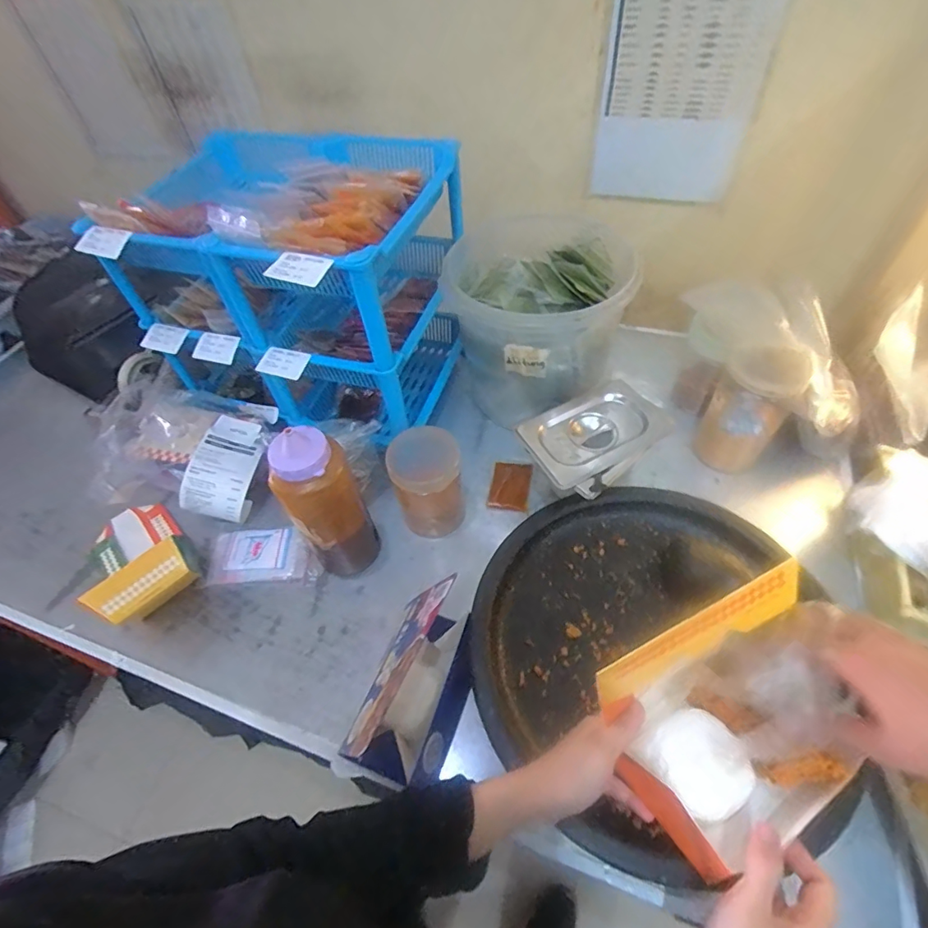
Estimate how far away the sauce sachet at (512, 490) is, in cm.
71.1
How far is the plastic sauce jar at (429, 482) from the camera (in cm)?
63.3
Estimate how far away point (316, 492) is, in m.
0.535
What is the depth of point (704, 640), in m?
0.305
